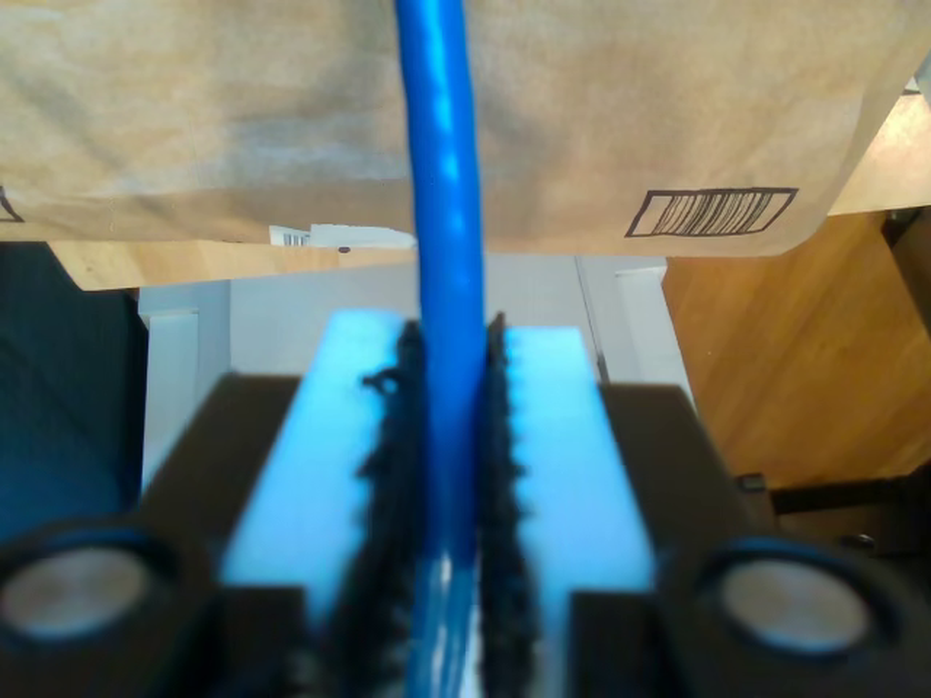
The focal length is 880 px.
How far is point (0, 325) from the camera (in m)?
1.222
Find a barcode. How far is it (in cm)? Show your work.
Position in the image: (706, 211)
Edge pixels: (637, 215), (782, 210)
Size in the image = sqrt((782 - 637)^2 + (215 - 210)^2) = 145 px
Physical size: about 6.9 cm
Distance from the camera = focal length * physical size / size in the image = 880 * 6.9 / 145 = 41.9 cm
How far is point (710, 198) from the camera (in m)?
0.405
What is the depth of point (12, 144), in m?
0.339
